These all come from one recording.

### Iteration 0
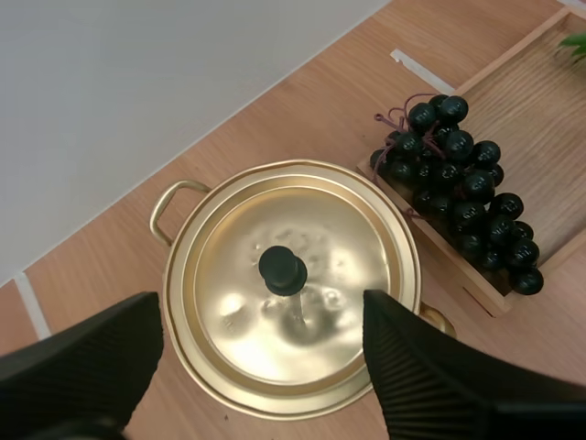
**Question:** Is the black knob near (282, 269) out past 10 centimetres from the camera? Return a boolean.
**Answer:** true


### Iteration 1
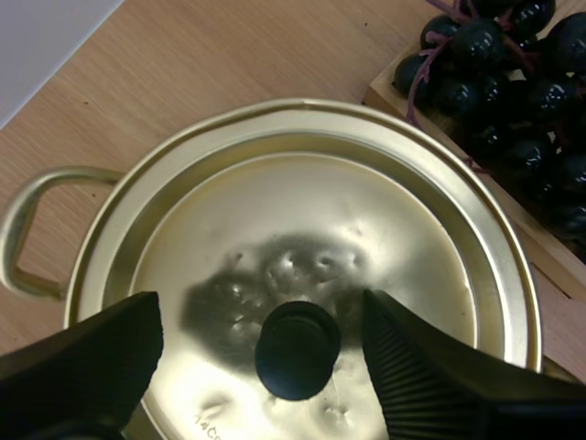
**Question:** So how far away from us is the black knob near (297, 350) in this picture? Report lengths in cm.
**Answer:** 10.2 centimetres

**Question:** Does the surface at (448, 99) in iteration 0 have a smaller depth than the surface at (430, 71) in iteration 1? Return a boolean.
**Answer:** false

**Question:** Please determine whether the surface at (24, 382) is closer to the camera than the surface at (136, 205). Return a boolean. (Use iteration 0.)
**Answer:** true

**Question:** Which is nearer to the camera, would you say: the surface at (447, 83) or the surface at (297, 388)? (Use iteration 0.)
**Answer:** the surface at (297, 388)

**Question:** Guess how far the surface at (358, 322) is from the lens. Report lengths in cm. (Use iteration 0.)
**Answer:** 21.8 centimetres

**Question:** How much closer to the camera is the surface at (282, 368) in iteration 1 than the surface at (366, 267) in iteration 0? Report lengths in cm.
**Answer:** 12.7 centimetres

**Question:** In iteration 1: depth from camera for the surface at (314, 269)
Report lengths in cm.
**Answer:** 12.8 centimetres

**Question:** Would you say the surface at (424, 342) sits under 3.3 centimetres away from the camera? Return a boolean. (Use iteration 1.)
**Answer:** false

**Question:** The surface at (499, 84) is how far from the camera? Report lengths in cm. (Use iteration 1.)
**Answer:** 15.7 centimetres

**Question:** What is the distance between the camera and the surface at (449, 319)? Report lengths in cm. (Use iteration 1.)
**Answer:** 12.9 centimetres

